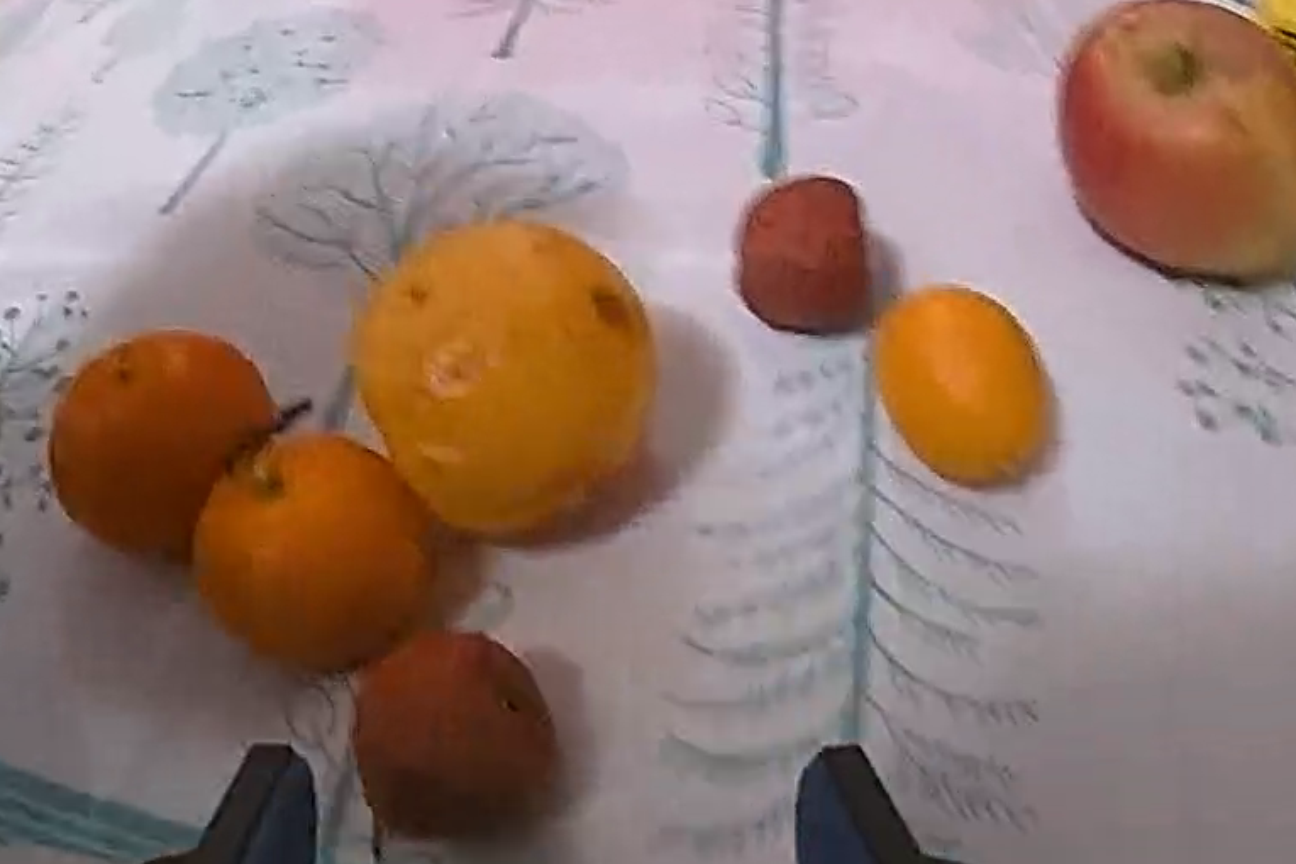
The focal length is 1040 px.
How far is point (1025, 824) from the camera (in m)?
0.143
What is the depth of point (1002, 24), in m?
0.286
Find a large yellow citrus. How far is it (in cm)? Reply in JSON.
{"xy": [509, 349], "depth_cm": 15.8}
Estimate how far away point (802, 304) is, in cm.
19.9
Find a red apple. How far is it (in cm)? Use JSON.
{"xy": [1186, 121], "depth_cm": 17.5}
